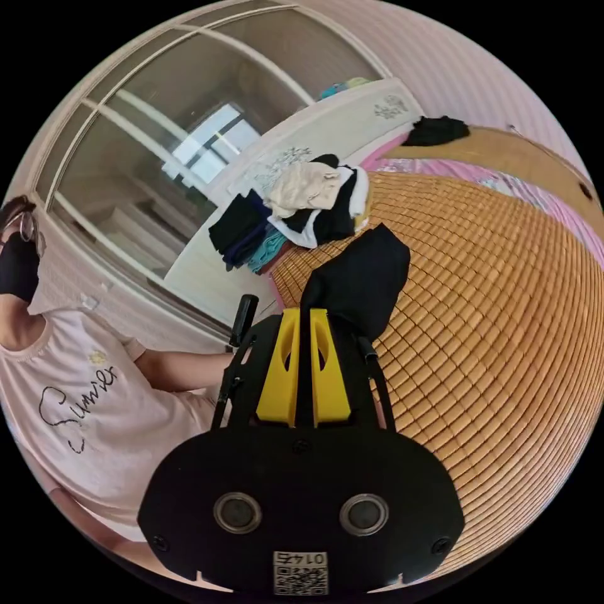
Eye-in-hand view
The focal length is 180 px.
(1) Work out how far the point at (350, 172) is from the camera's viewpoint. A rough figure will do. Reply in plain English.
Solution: The point at (350, 172) lies at roughly 0.38 m from the camera.
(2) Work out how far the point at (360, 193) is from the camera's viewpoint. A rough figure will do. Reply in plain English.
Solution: The point at (360, 193) lies at roughly 0.40 m from the camera.
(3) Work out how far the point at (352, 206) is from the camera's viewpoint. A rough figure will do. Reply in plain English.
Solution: The point at (352, 206) lies at roughly 0.41 m from the camera.
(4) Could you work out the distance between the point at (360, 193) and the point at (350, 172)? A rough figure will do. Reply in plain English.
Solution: The point at (350, 172) lies at a distance from the point at (360, 193) of about 0.06 m.
